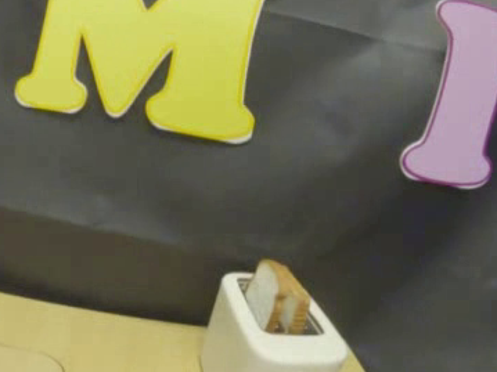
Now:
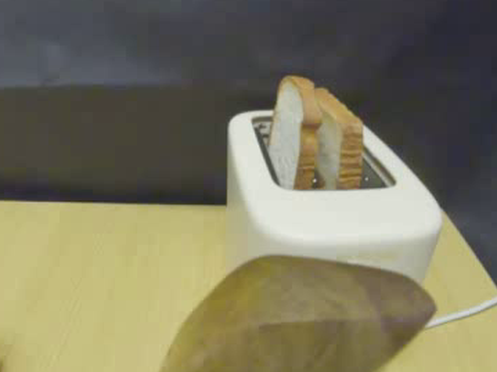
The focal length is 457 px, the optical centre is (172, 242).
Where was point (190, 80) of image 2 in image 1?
[198, 248]
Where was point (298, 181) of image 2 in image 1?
[268, 327]
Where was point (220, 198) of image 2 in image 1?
[198, 322]
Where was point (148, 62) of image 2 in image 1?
[168, 225]
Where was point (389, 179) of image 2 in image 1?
[320, 330]
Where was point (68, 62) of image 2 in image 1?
[108, 210]
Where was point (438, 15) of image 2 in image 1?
[370, 218]
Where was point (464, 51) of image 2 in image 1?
[381, 242]
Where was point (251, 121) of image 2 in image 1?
[236, 279]
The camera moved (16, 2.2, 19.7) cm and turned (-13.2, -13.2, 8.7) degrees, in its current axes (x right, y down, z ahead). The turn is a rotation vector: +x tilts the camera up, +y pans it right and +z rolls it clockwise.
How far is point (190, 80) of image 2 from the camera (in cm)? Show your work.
In image 1: (198, 248)
Lens distortion: too large to triangulate
Depth by eye ≈ 46.8 cm
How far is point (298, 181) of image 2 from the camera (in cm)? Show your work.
In image 1: (268, 327)
Lens distortion: too large to triangulate
Depth by eye ≈ 33.1 cm
